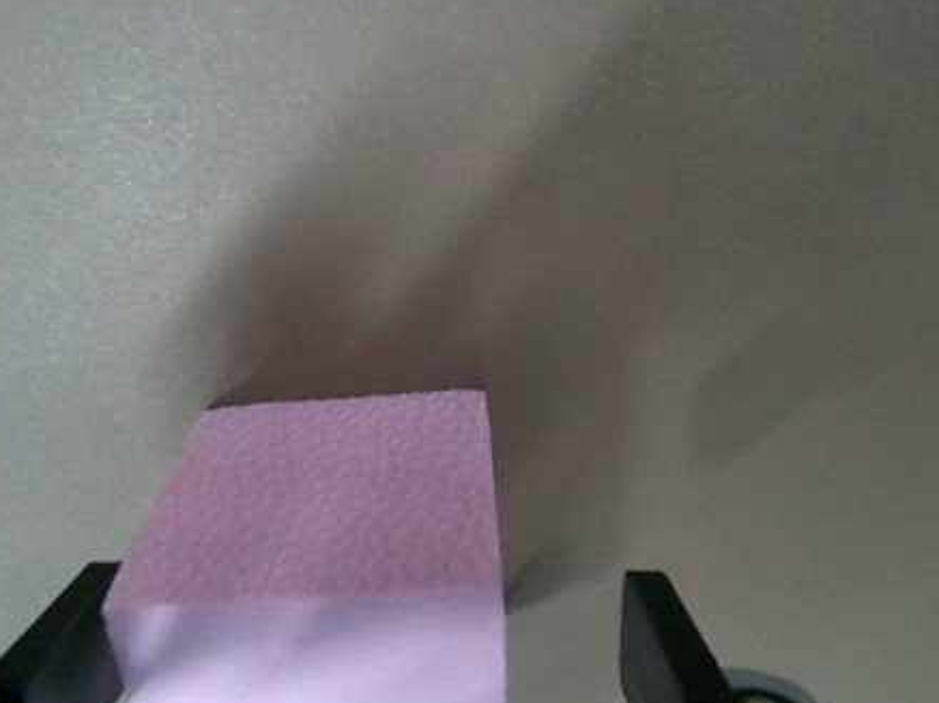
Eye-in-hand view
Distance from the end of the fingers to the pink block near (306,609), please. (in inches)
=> 1.9 in
